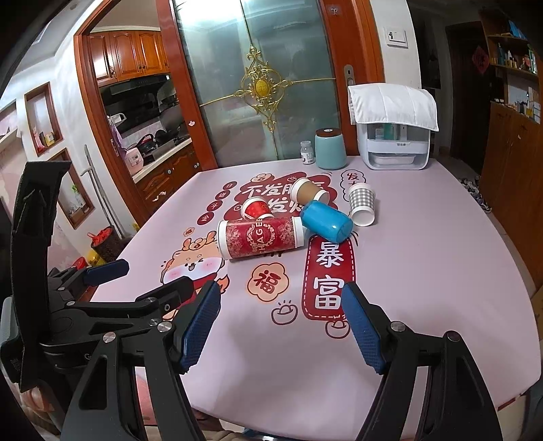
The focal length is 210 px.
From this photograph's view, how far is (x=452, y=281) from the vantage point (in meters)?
0.295

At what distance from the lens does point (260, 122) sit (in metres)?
0.825

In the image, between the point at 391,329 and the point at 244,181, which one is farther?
the point at 244,181

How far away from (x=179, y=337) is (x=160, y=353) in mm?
12

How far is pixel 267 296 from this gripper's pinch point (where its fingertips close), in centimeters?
25.8

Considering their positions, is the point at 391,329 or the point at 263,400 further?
the point at 263,400

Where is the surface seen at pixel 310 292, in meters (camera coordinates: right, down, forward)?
(0.052, 0.108, 0.362)

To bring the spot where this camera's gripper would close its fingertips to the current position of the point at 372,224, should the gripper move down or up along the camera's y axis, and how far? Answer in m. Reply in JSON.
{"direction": "up", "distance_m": 0.056}

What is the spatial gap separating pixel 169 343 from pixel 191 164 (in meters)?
2.272

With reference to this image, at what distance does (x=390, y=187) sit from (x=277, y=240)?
0.408 meters

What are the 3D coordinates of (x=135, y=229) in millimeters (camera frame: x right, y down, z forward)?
(-1195, -25, 1418)

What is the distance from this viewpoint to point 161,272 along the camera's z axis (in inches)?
18.62

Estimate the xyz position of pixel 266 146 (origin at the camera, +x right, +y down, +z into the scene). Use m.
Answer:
(-0.066, -0.398, 0.902)

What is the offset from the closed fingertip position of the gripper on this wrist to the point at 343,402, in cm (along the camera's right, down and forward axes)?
(8.5, 19.6, 7.6)

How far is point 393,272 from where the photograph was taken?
1.152 feet

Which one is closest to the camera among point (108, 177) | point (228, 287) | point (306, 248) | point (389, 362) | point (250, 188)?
point (389, 362)

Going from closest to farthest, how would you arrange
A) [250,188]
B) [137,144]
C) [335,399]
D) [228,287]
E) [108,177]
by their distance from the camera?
1. [335,399]
2. [228,287]
3. [250,188]
4. [108,177]
5. [137,144]

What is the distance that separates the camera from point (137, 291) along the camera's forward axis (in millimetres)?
433

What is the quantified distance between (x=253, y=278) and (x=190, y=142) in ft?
6.927

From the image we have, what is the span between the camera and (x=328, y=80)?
0.652 m

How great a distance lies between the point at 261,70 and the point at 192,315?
35.62 inches

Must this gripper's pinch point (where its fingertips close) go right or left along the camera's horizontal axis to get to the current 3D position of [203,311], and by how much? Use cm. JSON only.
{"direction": "left", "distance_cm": 4.0}

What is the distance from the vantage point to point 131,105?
151.1 cm

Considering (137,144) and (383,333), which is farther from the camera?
(137,144)

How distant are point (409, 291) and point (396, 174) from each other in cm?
47.1

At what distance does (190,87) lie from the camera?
70.6 cm

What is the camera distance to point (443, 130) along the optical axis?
223.1 centimetres
